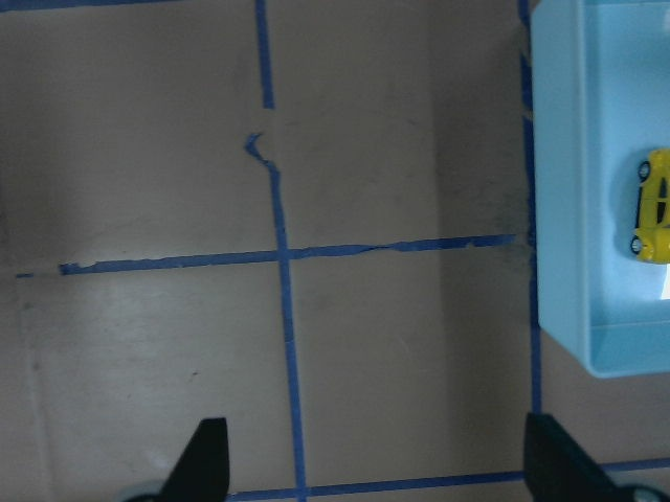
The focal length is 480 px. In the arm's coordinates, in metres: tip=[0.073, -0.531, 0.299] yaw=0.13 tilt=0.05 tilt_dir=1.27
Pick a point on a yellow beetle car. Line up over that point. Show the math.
Yellow beetle car: at (650, 243)
Spot straight below the gripper: (345, 296)
Error right in the image ≈ 0.277 m
Error up in the image ≈ 0.046 m
Image right, in the arm's axes = (cos(yaw), sin(yaw)) = (cos(0.13), sin(0.13)) = (0.992, 0.130)
Image up, in the arm's axes = (-sin(yaw), cos(yaw)) = (-0.130, 0.992)
Move = error right × image right + error up × image up = 0.277 × (0.992, 0.130) + 0.046 × (-0.130, 0.992) = (0.269, 0.082) m
New position = tip + move = (0.073, -0.531) + (0.269, 0.082) = (0.342, -0.449) m
Distance to move = √(0.269² + 0.082²) = 0.281 m
Lined up before the move (within 0.02 m)? 0.281 ≥ 0.02, so no
